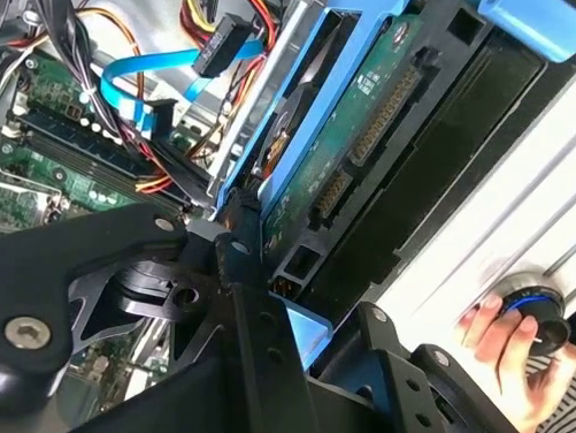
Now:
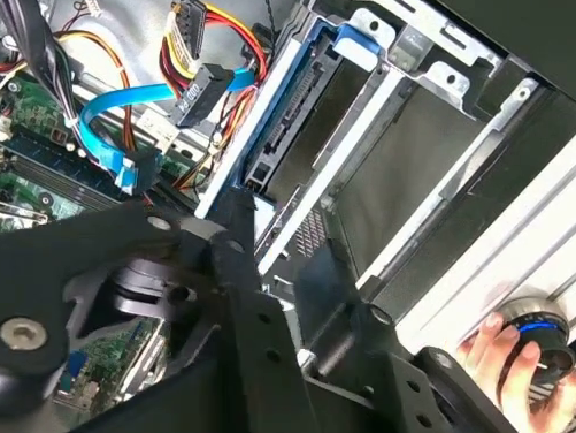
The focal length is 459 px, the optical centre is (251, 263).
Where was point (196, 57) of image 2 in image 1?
[212, 19]
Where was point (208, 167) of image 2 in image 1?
[216, 141]
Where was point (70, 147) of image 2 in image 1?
[85, 122]
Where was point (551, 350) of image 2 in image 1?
[547, 321]
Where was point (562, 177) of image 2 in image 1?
[557, 153]
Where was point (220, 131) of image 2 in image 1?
[230, 101]
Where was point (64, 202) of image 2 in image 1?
[78, 177]
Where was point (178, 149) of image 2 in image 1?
[188, 125]
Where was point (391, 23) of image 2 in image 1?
out of view
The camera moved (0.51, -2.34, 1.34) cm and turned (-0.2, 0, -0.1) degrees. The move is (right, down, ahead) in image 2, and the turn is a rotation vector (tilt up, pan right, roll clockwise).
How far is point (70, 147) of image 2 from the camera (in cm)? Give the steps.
Same point in image 1: (85, 122)
Lens distortion: small
With the camera's turn undone = (85, 122) rotated by (0.2, 0, 0.1) degrees = (85, 120)
Parallax in y = 120 - 147 = -27 px
Pixels from centre = 120 - 263 = -143 px
Depth = (focal length * move down - pixels from centre * move ahead) / parallax = (459 * (-2.34) - (-143) * 1.34) / (-27) = (-1074.06 - (-191.62)) / (-27) = -882.44 / (-27) = 32.7 cm
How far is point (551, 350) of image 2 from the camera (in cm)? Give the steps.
Same point in image 1: (547, 321)
Lens distortion: small
With the camera's turn undone = (547, 321) rotated by (0.2, 0, 0.1) degrees = (547, 320)
Parallax in y = 320 - 350 = -30 px
Pixels from centre = 320 - 263 = 57 px
Depth = (focal length * move down - pixels from centre * move ahead) / parallax = (459 * (-2.34) - 57 * 1.34) / (-30) = (-1074.06 - 76.38) / (-30) = -1150.44 / (-30) = 38.3 cm
